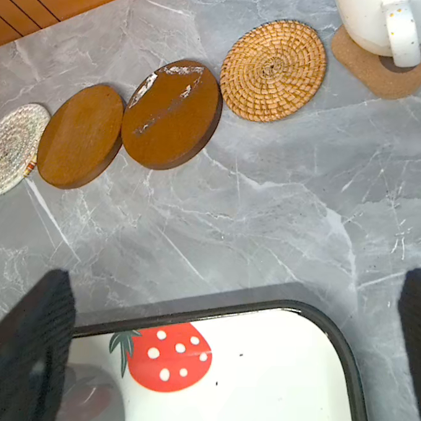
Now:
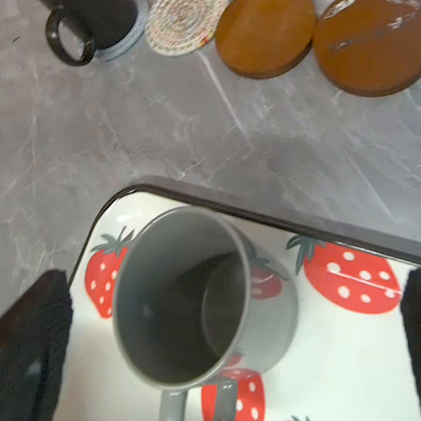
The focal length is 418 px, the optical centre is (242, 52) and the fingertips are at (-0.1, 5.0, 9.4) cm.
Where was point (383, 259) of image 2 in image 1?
[190, 324]
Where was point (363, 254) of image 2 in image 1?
[172, 327]
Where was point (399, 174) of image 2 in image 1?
[204, 232]
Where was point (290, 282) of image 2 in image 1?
[116, 388]
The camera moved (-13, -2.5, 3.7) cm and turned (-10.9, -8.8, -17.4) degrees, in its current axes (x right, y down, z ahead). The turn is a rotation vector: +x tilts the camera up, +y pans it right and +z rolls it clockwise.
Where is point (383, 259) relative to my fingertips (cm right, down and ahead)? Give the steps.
Match in image 1: (190, 324)
Lens distortion: small
With the camera's turn undone = (190, 324) rotated by (10.9, 8.8, 17.4) degrees = (196, 204)
Parallax in x = 196 - 383 = -187 px
Pixels from centre = 196 - 242 = -46 px
Depth = (focal length * move right - pixels from centre * move ahead) / parallax = (418 * (-13) - (-46) * 3.7) / (-187) = (-5434 - (-170.2)) / (-187) = -5263.8 / (-187) = 28.1 cm
Right of the camera ~ 9.5 cm
Down from the camera ~ 13.1 cm
From the fingertips = (right, down, depth) - fingertips = (9.5, 13.1, 28.1) - (-0.1, 5.0, 9.4) = (9.6, 8.1, 18.7) cm
Between the fingers? no
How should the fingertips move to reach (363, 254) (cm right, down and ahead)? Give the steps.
Match in image 1: (172, 327)
Lens distortion: small
With the camera's turn undone = (172, 327) rotated by (10.9, 8.8, 17.4) degrees = (181, 201)
Parallax in x = 181 - 363 = -182 px
Pixels from centre = 181 - 242 = -61 px
Depth = (focal length * move right - pixels from centre * move ahead) / parallax = (418 * (-13) - (-61) * 3.7) / (-182) = (-5434 - (-225.7)) / (-182) = -5208.3 / (-182) = 28.6 cm
Right of the camera ~ 8.3 cm
Down from the camera ~ 12.9 cm
From the fingertips = (right, down, depth) - fingertips = (8.3, 12.9, 28.6) - (-0.1, 5.0, 9.4) = (8.4, 7.9, 19.2) cm
Between the fingers? no
